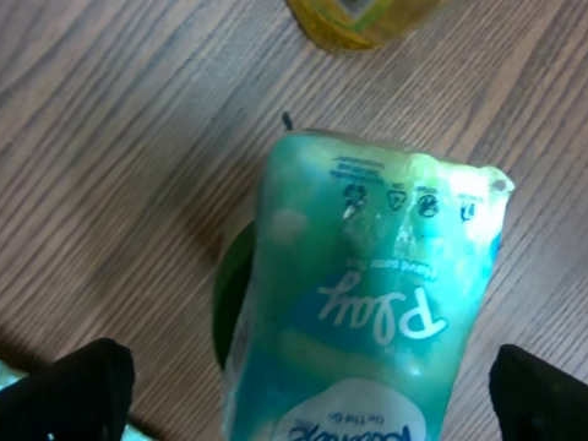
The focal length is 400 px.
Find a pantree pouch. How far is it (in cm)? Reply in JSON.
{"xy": [377, 216], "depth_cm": 7.7}
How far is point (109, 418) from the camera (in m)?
0.09
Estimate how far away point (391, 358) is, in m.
0.08
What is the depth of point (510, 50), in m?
0.19
